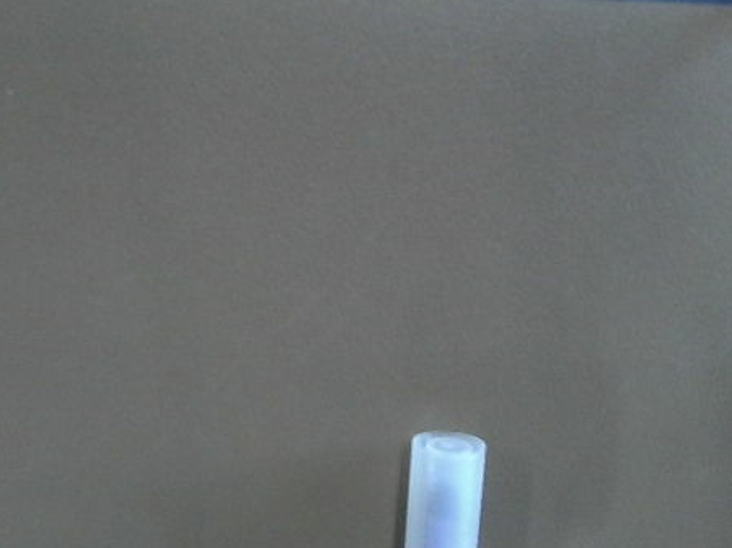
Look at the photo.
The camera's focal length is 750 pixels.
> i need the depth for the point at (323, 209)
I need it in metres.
That's 0.158 metres.
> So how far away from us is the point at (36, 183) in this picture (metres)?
About 0.154 metres.
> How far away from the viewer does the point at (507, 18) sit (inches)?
It's roughly 6.1 inches from the lens.
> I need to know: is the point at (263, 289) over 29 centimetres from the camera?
No.
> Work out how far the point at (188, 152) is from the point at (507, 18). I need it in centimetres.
Best guess: 7.0 centimetres.
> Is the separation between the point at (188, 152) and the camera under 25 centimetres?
Yes.
